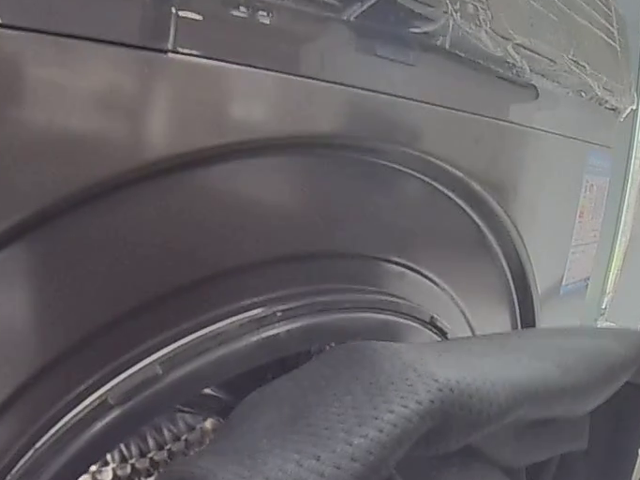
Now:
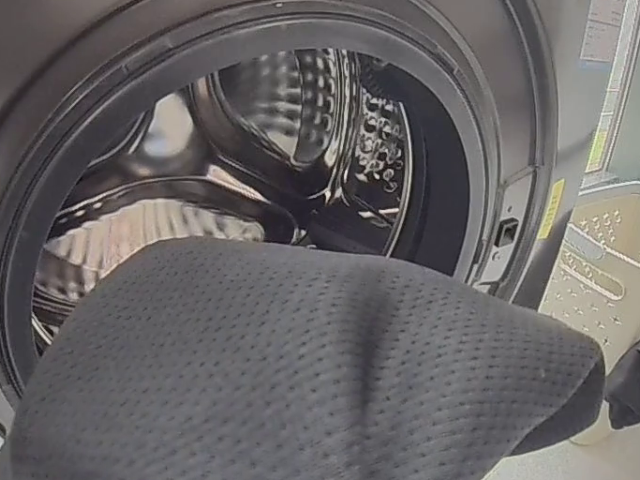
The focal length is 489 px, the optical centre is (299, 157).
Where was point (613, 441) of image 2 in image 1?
out of view
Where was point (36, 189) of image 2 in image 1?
out of view
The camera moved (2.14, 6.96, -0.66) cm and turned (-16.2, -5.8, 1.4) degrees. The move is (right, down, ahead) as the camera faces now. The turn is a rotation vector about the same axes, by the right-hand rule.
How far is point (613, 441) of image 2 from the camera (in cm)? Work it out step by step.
Same point in image 1: out of view, so can't triangulate
Depth by eye ≈ 69.3 cm
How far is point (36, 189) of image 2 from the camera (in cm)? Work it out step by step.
Same point in image 1: out of view, so can't triangulate
Depth by eye ≈ 18.0 cm
